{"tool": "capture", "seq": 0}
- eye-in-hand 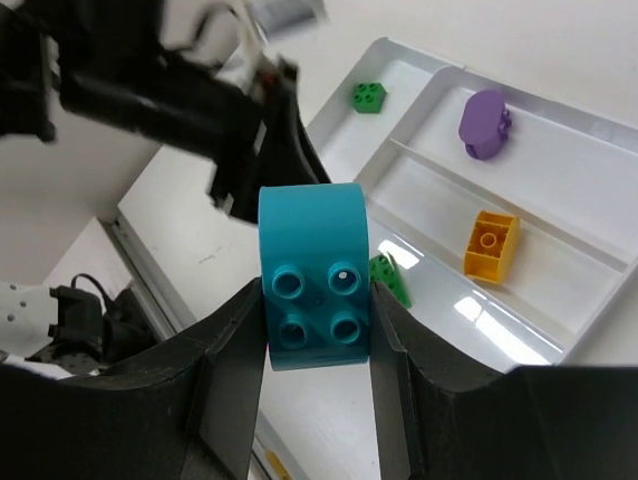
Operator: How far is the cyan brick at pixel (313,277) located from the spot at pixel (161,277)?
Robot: Approx. 575 millimetres.
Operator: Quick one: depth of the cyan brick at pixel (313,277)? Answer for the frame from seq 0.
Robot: Approx. 129 millimetres.
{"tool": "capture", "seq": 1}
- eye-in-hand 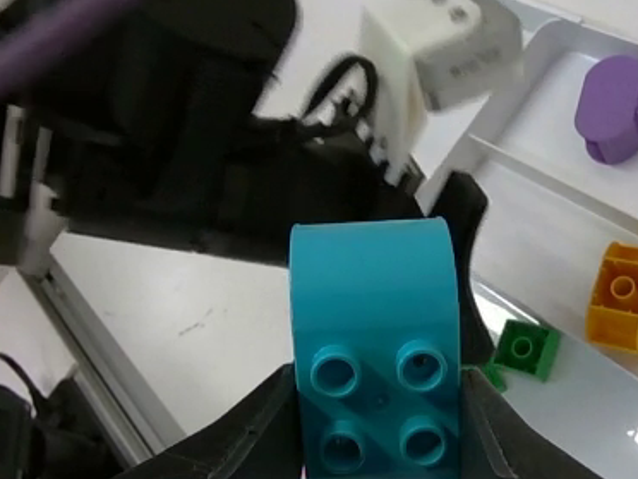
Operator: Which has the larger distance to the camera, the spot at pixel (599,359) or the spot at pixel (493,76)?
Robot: The spot at pixel (599,359).
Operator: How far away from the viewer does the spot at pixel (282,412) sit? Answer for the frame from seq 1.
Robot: Approx. 118 millimetres.
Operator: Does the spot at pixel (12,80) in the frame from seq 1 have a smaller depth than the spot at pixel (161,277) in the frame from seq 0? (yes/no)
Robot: Yes.
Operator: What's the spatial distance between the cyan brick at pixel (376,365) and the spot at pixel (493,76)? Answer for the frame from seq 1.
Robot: Approx. 159 millimetres.
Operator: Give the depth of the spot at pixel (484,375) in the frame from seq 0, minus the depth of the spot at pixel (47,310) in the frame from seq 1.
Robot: -675 millimetres.
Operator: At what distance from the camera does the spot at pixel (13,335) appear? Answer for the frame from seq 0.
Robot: Approx. 455 millimetres.
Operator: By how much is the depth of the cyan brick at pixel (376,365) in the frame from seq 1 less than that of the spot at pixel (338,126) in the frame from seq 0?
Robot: 442 millimetres.
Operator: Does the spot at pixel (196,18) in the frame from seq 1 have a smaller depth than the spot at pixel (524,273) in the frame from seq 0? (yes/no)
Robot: Yes.
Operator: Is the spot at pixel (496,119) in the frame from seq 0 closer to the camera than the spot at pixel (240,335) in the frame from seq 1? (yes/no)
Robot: Yes.
